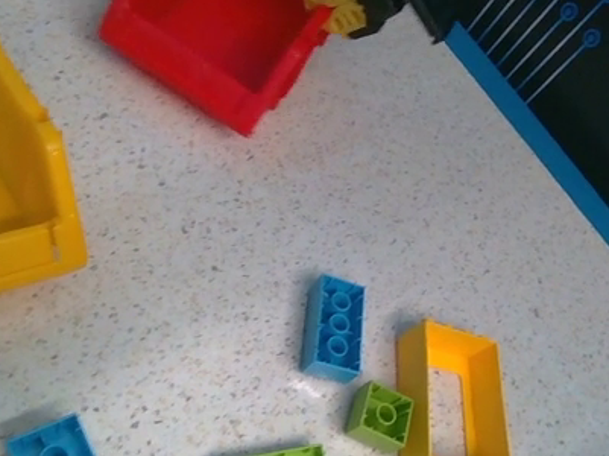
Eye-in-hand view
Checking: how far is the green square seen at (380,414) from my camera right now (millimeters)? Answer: 367 mm.
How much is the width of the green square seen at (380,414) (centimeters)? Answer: 3.7 cm.
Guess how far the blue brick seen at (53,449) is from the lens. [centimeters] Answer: 27.0 cm.
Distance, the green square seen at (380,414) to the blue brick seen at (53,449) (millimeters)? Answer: 184 mm.
